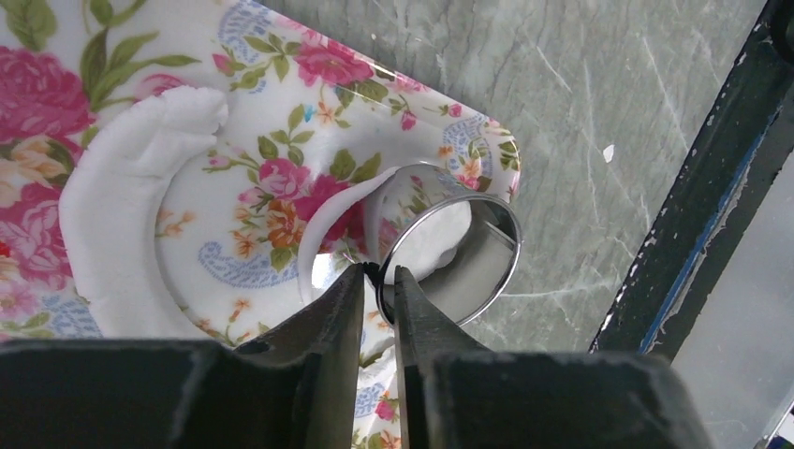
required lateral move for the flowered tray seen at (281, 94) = left
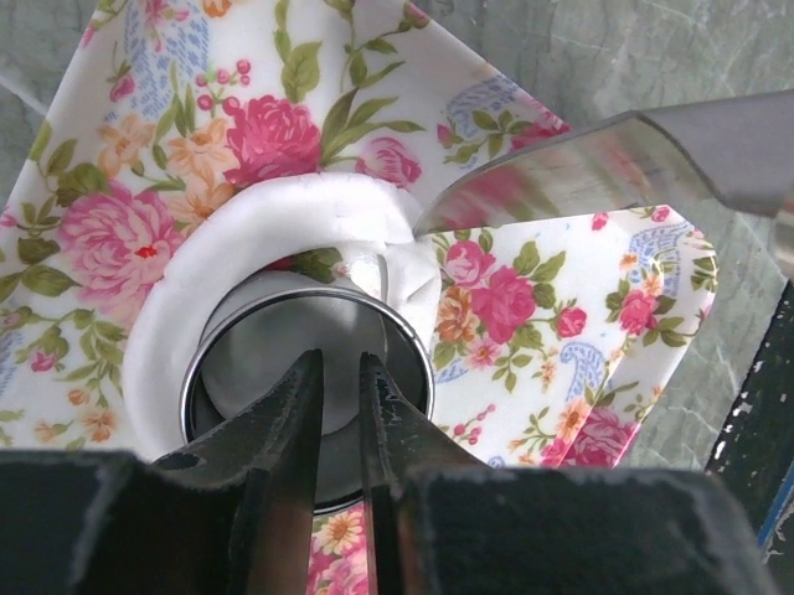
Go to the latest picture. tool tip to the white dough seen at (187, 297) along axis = 0.4 inches
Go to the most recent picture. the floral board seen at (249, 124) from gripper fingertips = 2.7 inches
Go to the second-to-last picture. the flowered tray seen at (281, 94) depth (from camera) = 5.3 inches
